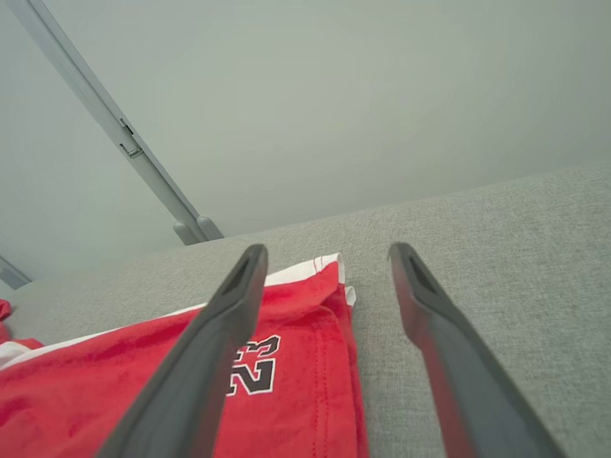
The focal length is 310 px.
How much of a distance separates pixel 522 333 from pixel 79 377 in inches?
9.95

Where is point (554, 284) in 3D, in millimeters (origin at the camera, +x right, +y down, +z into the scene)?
(132, 29, 159)

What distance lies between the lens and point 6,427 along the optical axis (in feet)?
0.56

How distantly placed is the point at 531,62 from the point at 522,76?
17 millimetres

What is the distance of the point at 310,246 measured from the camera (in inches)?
10.88

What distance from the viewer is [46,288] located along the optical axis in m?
0.47

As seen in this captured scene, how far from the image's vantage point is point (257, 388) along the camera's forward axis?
148 mm

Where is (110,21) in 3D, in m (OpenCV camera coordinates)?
(-0.301, -0.321, 0.484)

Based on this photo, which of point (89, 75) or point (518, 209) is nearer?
point (518, 209)

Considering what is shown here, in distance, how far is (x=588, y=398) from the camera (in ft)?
0.38

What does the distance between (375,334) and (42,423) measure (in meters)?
0.19

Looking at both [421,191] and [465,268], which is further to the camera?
[421,191]

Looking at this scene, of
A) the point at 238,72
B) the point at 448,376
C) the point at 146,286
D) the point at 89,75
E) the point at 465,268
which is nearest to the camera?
the point at 448,376

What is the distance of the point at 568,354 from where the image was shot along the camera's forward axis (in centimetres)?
13.1

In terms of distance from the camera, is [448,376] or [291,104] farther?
[291,104]

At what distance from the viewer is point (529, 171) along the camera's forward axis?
45.0 cm

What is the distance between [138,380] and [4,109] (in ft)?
2.56

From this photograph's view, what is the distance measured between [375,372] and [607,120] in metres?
0.47

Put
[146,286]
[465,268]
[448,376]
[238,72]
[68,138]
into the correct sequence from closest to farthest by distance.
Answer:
[448,376] → [465,268] → [146,286] → [238,72] → [68,138]

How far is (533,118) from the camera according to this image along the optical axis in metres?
0.41

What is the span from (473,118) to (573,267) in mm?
333

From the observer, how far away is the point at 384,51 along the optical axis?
40.8 cm

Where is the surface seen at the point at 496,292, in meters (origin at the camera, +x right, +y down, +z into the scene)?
(0.105, 0.035, 0.168)
